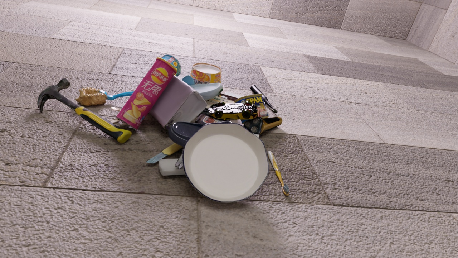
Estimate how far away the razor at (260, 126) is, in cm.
106.5
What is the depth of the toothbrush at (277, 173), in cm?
88.4
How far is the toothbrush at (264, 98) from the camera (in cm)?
127.4
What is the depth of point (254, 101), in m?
1.070
